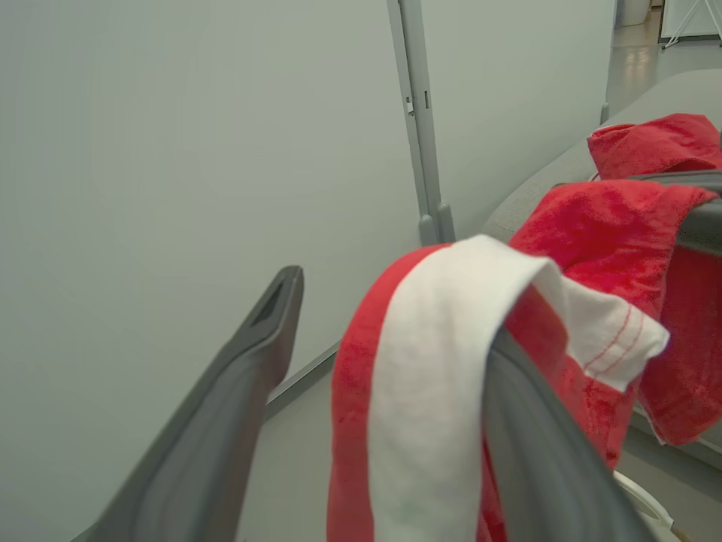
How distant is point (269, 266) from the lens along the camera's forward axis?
0.59 metres

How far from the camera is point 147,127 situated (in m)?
0.42

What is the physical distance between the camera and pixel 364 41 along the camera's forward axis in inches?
22.60

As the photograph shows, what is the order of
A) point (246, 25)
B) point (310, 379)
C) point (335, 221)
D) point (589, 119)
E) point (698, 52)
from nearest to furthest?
point (246, 25) → point (335, 221) → point (310, 379) → point (589, 119) → point (698, 52)

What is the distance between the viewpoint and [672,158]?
353 millimetres

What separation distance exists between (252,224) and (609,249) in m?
0.49

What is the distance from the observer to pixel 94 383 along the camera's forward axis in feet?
1.53

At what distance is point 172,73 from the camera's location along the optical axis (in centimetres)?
41.6

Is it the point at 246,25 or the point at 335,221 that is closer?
the point at 246,25

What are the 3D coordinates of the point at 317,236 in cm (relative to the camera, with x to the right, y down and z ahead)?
(-7.4, -5.8, 62.9)

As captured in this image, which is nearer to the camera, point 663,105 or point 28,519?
point 28,519

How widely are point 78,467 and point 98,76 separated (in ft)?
1.61

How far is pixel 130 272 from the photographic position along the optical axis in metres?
0.46

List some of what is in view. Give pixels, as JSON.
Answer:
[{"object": "white band", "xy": [422, 361]}]

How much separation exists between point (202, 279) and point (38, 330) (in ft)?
0.62

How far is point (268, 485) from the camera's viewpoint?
0.60 m

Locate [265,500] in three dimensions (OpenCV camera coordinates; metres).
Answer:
(-0.148, 0.359, 0.579)

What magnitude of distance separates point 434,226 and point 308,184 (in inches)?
12.49
